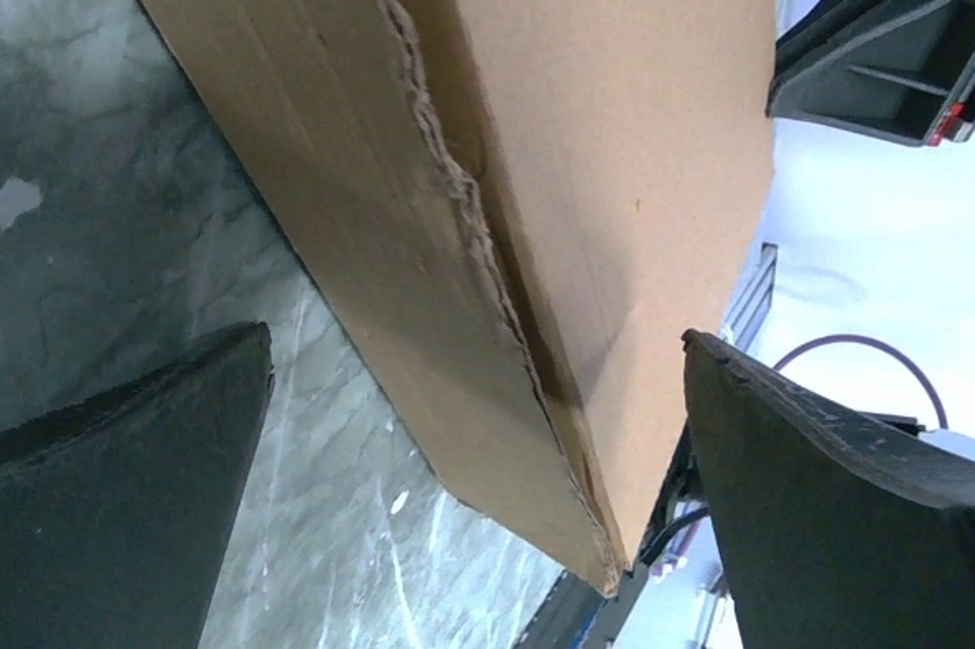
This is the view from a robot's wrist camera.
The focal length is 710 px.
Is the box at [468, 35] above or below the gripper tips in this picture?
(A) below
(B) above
B
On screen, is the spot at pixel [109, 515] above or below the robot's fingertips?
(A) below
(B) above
A
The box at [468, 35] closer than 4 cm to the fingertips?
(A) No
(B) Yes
A
